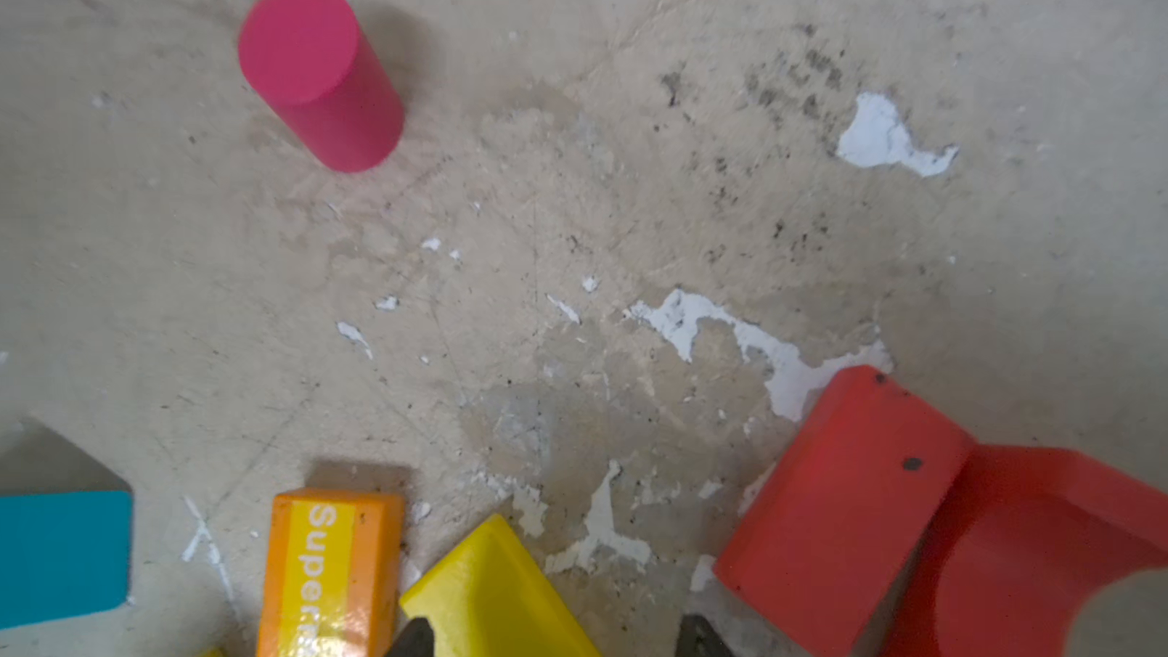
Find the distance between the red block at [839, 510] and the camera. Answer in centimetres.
The red block at [839, 510] sits about 11.2 centimetres away.
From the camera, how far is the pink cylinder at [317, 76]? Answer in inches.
4.5 inches, roughly.
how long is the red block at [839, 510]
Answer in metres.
I'd say 0.059 metres.
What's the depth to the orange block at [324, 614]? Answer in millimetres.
That's 117 millimetres.
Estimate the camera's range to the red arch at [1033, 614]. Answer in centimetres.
Depth: 11.1 centimetres.
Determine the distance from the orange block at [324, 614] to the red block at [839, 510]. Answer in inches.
Roughly 4.8 inches.
